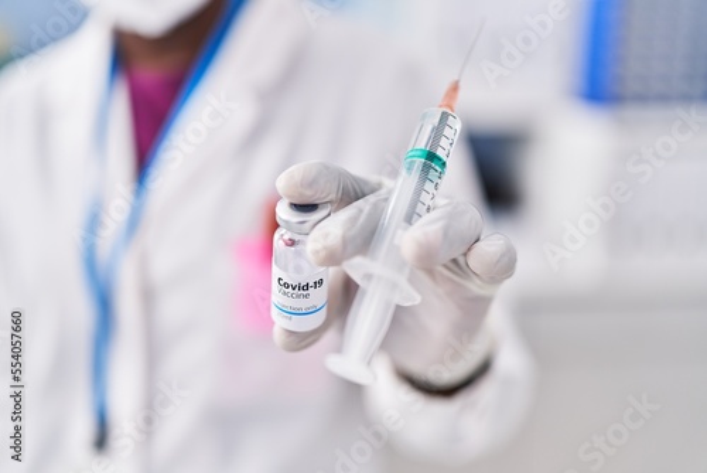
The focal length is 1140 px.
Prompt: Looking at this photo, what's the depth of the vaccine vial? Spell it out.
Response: three hundred ninety-one millimetres

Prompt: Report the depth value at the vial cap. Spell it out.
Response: three hundred eighty-seven millimetres

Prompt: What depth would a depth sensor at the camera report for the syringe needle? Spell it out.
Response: four hundred thirty-five millimetres

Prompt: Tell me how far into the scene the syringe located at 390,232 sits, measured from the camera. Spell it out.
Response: three hundred ninety-eight millimetres

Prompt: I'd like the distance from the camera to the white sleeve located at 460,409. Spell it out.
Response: five hundred sixty-two millimetres

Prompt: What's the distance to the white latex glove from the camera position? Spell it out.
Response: four hundred twenty-six millimetres

